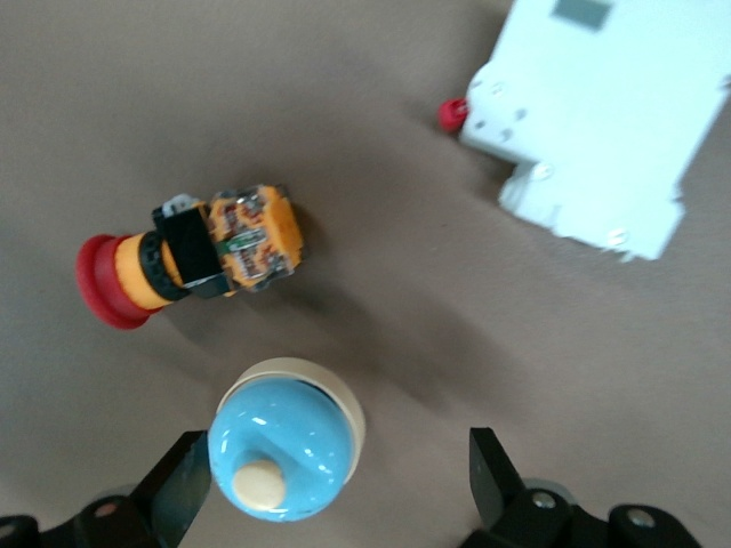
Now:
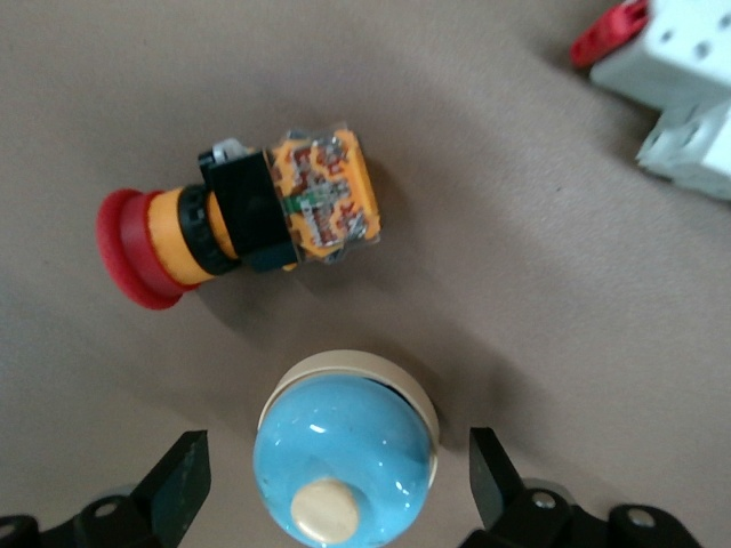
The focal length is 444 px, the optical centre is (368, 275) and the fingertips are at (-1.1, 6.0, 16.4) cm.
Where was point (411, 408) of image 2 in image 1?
[334, 404]
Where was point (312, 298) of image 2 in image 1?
[256, 315]
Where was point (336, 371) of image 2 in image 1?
[274, 375]
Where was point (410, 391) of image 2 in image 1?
[335, 389]
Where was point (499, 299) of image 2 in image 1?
[407, 313]
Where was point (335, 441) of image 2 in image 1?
[271, 431]
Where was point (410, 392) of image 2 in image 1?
[335, 390]
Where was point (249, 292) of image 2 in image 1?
[204, 312]
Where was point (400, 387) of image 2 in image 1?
[325, 387]
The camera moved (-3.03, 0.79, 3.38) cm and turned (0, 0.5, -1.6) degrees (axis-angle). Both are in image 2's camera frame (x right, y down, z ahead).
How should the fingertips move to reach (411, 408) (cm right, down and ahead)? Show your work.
Same point in image 1: (334, 404)
Lens distortion: small
Without the rotation = (334, 404) rotated by (0, -0.5, 1.6) degrees = (327, 403)
Disparity in x = 327 - 411 = -84 px
Pixels from centre = 327 - 368 = -41 px
Depth = (focal length × move right - pixels from centre × move ahead) / disparity = (444 × (-3.03) - (-41) × 3.38) / (-84) = (-1345.32 - (-138.58)) / (-84) = -1206.74 / (-84) = 14.4 cm
Right of the camera = (x - centre x) × depth / focal length = (411 - 368) × 14.4 / 444 = 1.4 cm
Down from the camera = (y - centre y) × depth / focal length = (408 - 275) × 14.4 / 444 = 4.3 cm
Offset = (right, down, depth) - fingertips = (1.4, 4.3, 14.4) - (-1.1, 6.0, 16.4) = (2.5, -1.7, -2.0) cm
Would closing now pinch that exact spot? no
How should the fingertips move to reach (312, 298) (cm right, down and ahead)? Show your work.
Same point in image 1: (256, 315)
Lens distortion: small
Without the rotation = (256, 315) rotated by (0, -0.5, 1.6) degrees = (251, 312)
Disparity in x = 251 - 312 = -61 px
Pixels from centre = 251 - 368 = -117 px
Depth = (focal length × move right - pixels from centre × move ahead) / disparity = (444 × (-3.03) - (-117) × 3.38) / (-61) = (-1345.32 - (-395.46)) / (-61) = -949.86 / (-61) = 15.6 cm
Right of the camera = (x - centre x) × depth / focal length = (312 - 368) × 15.6 / 444 = -2.0 cm
Down from the camera = (y - centre y) × depth / focal length = (298 - 275) × 15.6 / 444 = 0.8 cm
Offset = (right, down, depth) - fingertips = (-2.0, 0.8, 15.6) - (-1.1, 6.0, 16.4) = (-0.9, -5.2, -0.8) cm
Would closing now pinch that exact spot? no
